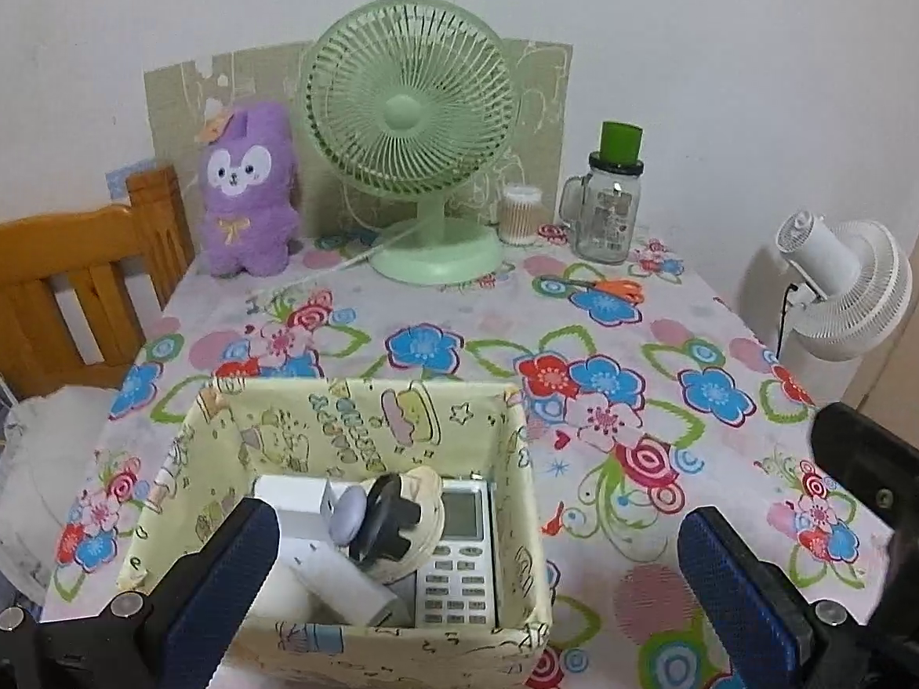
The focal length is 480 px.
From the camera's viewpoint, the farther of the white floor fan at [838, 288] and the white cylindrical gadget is the white floor fan.
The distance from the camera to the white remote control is 26.3 centimetres.
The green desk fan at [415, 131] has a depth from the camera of 40.8 centimetres.
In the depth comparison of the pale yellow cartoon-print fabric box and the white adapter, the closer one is the pale yellow cartoon-print fabric box.
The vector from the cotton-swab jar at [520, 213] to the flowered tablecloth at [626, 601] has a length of 51.0 centimetres.
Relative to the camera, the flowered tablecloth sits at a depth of 27.1 centimetres.
